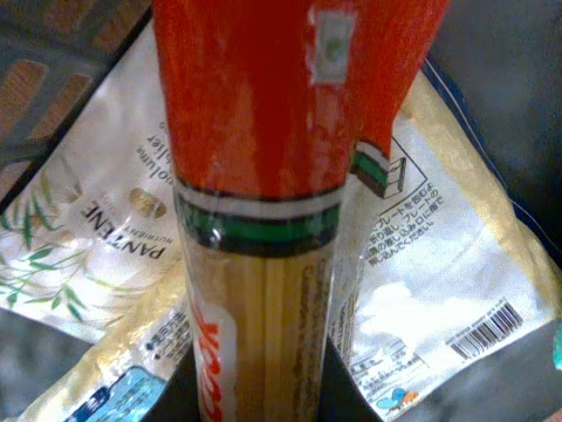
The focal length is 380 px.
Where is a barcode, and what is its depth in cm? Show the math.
Pixel: (491, 329)
Endpoints: (458, 352), (515, 311)
Size in pixels = √((515 - 458)² + (352 - 311)²) = 70 px
Actual size ≈ 2.5 cm
Distance = focal length × actual size / size in pixels = 380 × 2.5 / 70 = 13.6 cm
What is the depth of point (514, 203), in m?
0.14
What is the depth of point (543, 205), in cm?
14.7
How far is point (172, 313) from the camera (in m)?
0.13
